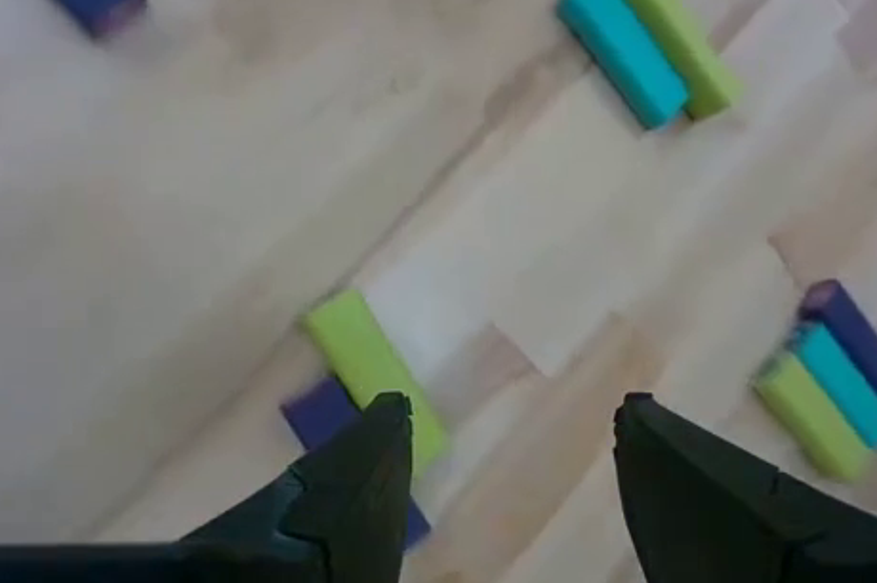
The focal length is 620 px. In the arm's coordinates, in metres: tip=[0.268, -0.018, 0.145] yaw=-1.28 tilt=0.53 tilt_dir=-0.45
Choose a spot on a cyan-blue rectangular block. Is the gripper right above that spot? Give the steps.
Cyan-blue rectangular block: at (595, 12)
Spot straight below the gripper: (353, 372)
Error right in the image ≈ 0.110 m
Error up in the image ≈ 0.162 m
Image right, in the arm's axes = (cos(yaw), sin(yaw)) = (cos(-1.28), sin(-1.28)) = (0.287, -0.958)
Image up, in the arm's axes = (-sin(yaw), cos(yaw)) = (0.958, 0.287)
Move = error right · image right + error up · image up = 0.110 · (0.287, -0.958) + 0.162 · (0.958, 0.287) = (0.187, -0.059) m
New position = tip + move = (0.268, -0.018) + (0.187, -0.059) = (0.455, -0.077) m
Distance to move = √(0.187² + (-0.059)²) = 0.196 m
Lined up (within 0.02 m)? 0.196 ≥ 0.02, so no
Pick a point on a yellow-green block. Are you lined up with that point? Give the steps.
Yellow-green block: at (370, 370)
Spot straight below the gripper: (353, 372)
Error right in the image ≈ 0.007 m
Error up in the image ≈ 0.001 m
Image right, in the arm's axes = (cos(yaw), sin(yaw)) = (cos(-1.28), sin(-1.28)) = (0.287, -0.958)
Image up, in the arm's axes = (-sin(yaw), cos(yaw)) = (0.958, 0.287)
Move = error right · image right + error up · image up = 0.007 · (0.287, -0.958) + 0.001 · (0.958, 0.287) = (0.003, -0.006) m
New position = tip + move = (0.268, -0.018) + (0.003, -0.006) = (0.271, -0.024) m
Distance to move = √(0.003² + (-0.006)²) = 0.007 m
Lined up (within 0.02 m)? 0.007 < 0.02, so yes
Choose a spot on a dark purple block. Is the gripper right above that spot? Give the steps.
Dark purple block: at (828, 305)
Spot straight below the gripper: (353, 372)
Error right in the image ≈ 0.249 m
Error up in the image ≈ 0.029 m
Image right, in the arm's axes = (cos(yaw), sin(yaw)) = (cos(-1.28), sin(-1.28)) = (0.287, -0.958)
Image up, in the arm's axes = (-sin(yaw), cos(yaw)) = (0.958, 0.287)
Move = error right · image right + error up · image up = 0.249 · (0.287, -0.958) + 0.029 · (0.958, 0.287) = (0.099, -0.230) m
New position = tip + move = (0.268, -0.018) + (0.099, -0.230) = (0.367, -0.248) m
Distance to move = √(0.099² + (-0.230)²) = 0.250 m
Lined up (within 0.02 m)? 0.250 ≥ 0.02, so no
